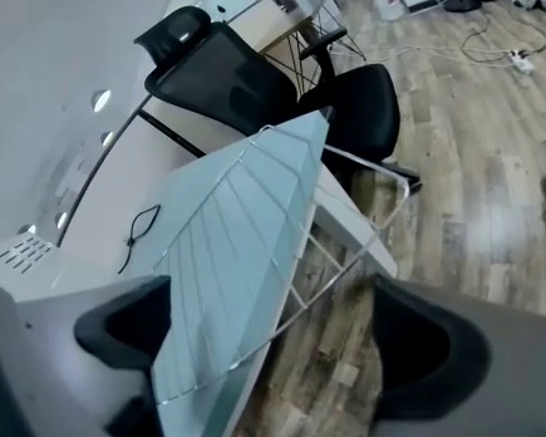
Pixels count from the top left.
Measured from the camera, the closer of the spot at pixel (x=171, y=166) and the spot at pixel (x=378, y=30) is the spot at pixel (x=171, y=166).
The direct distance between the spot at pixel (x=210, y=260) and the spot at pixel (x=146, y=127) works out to 85.4 cm.
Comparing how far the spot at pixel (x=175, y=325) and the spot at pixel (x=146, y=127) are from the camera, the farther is the spot at pixel (x=146, y=127).
